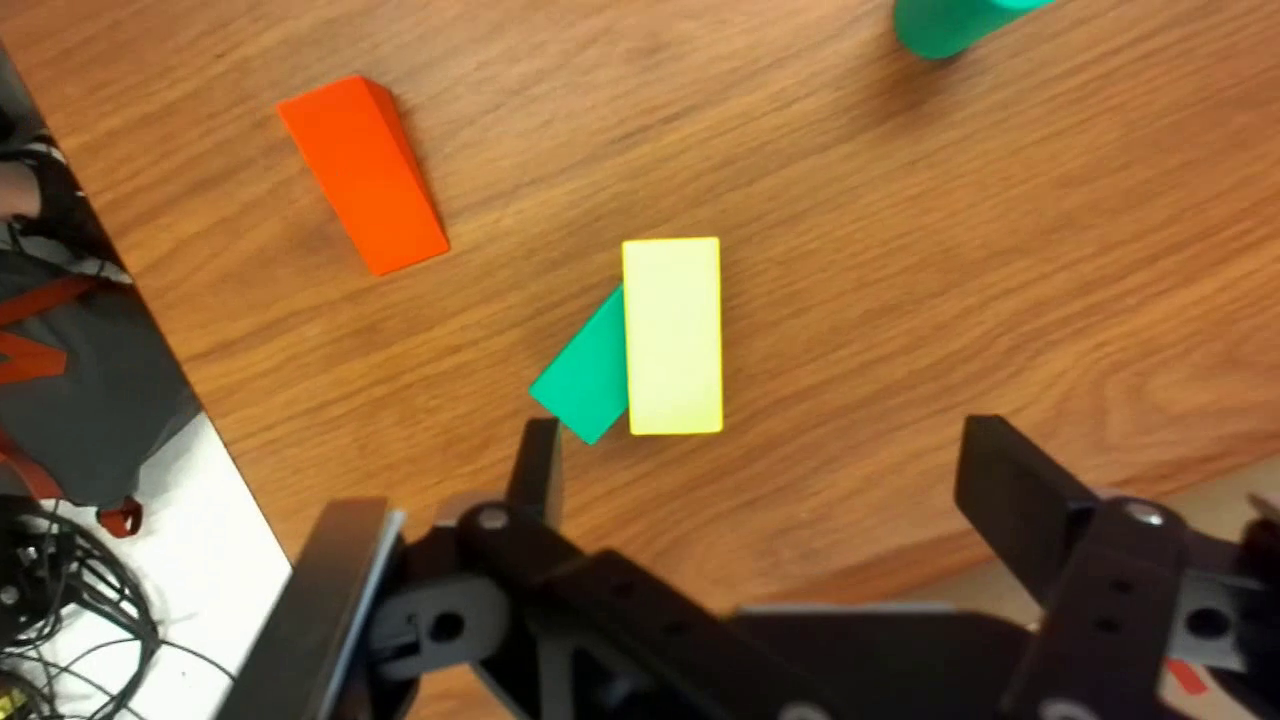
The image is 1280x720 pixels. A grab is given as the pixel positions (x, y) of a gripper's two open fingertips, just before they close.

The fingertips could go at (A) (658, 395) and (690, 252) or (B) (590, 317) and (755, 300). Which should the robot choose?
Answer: B

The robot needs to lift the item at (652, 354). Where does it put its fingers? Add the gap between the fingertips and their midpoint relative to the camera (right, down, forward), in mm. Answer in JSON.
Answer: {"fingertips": [[600, 326], [749, 324]], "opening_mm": 52, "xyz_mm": [11, -13, 255]}

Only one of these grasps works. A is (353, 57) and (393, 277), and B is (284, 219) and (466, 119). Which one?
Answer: B

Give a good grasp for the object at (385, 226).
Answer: [[311, 206], [449, 159]]

